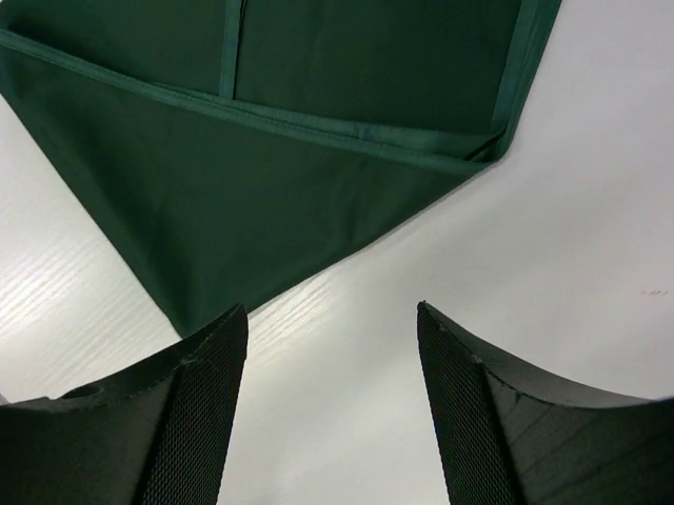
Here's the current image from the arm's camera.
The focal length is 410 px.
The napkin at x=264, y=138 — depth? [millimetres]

about 239 mm

